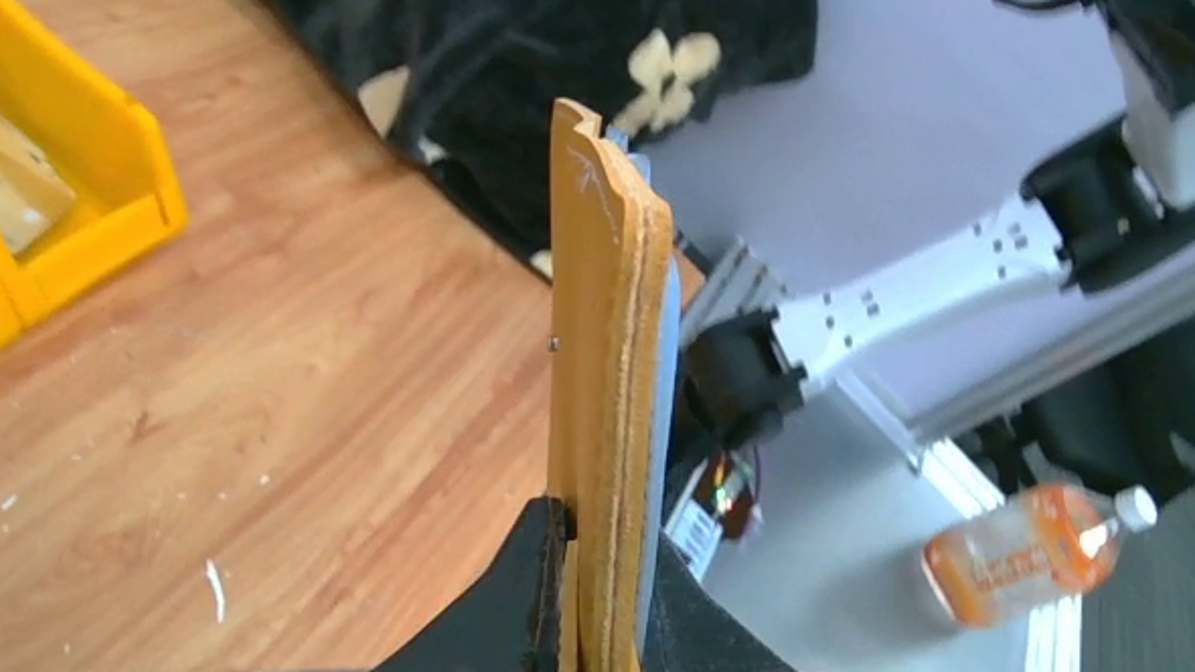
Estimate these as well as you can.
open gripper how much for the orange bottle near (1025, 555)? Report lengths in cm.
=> 9.1
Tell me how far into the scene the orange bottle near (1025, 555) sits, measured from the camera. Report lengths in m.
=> 0.771
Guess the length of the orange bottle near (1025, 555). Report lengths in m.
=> 0.202
